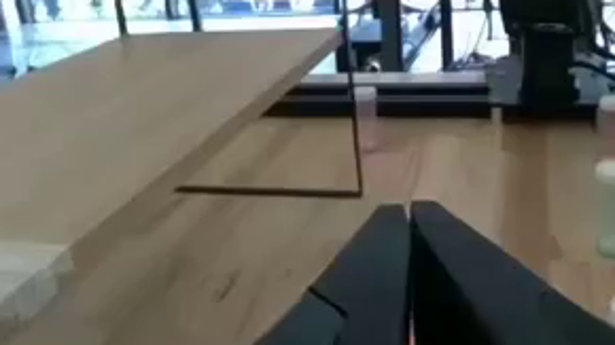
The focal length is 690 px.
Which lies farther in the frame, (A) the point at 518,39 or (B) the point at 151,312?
(A) the point at 518,39

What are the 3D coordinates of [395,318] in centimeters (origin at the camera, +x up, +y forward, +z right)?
(-1.4, 7.0, 0.9)

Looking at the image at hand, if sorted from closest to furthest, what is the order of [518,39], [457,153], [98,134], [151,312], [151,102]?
1. [98,134]
2. [151,102]
3. [151,312]
4. [457,153]
5. [518,39]

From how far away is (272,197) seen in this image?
612 mm

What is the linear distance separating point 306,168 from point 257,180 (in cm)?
5.0

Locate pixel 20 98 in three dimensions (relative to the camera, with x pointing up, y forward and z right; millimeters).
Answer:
(46, 421, -174)

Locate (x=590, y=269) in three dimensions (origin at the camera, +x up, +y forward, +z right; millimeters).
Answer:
(-64, 451, 187)

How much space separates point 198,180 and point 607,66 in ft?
1.512

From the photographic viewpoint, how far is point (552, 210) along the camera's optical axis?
0.531 metres

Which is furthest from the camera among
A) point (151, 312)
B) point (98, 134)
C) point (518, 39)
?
point (518, 39)

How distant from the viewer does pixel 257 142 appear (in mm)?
745

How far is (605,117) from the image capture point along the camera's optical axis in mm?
584

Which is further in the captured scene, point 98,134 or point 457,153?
point 457,153

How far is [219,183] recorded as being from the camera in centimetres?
65.4

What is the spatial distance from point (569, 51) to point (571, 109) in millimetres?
60

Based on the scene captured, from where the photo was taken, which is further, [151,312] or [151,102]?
[151,312]

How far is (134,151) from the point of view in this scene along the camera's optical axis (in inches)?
12.37

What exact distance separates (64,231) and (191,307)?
0.231 meters

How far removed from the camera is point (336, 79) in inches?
34.63

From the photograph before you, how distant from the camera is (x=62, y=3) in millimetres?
4367

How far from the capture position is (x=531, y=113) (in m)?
0.722

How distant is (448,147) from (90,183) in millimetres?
455

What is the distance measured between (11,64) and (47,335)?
168.13 inches
